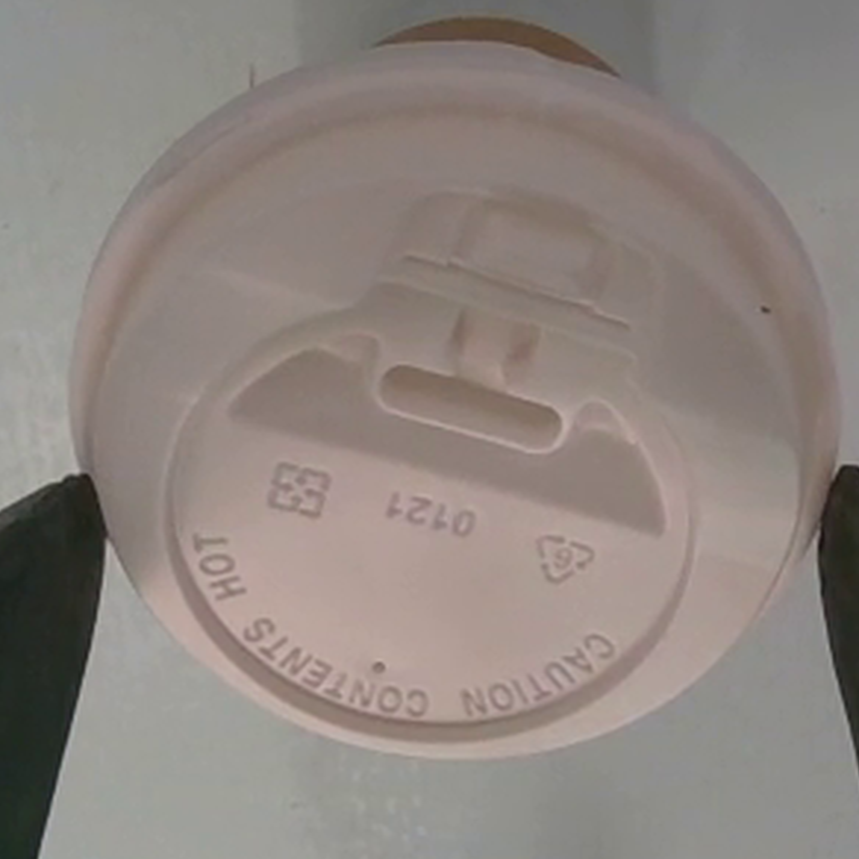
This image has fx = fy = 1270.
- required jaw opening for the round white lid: 3 in
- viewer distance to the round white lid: 5 in
